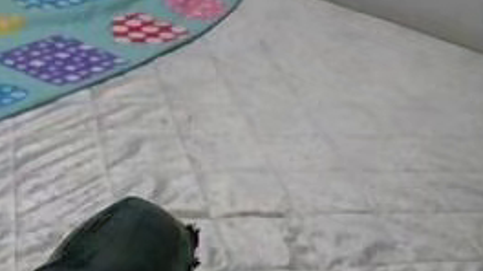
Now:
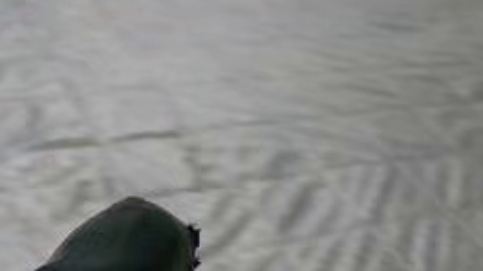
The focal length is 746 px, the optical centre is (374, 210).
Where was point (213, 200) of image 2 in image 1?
out of view
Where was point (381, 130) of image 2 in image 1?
[478, 230]
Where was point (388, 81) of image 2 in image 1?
out of view
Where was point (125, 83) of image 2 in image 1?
[245, 165]
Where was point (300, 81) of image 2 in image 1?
[407, 176]
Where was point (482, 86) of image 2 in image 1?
out of view
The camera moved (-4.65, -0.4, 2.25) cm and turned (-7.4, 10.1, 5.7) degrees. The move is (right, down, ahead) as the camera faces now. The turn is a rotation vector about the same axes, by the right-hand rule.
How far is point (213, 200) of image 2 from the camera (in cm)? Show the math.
Same point in image 1: out of view, so can't triangulate
Depth: about 71.6 cm
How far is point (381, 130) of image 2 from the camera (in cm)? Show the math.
Same point in image 1: (478, 230)
Lens distortion: small
With the camera's turn undone = (478, 230) rotated by (7.4, -10.1, -5.7) degrees = (343, 130)
Disparity in x = 343 - 381 = -38 px
Pixels from centre = 343 - 374 = -31 px
Depth = (focal length * move right - pixels from centre * move ahead) / disparity = (746 * (-4.65) - (-31) * 2.25) / (-38) = (-3468.9 - (-69.75)) / (-38) = -3399.15 / (-38) = 89.5 cm
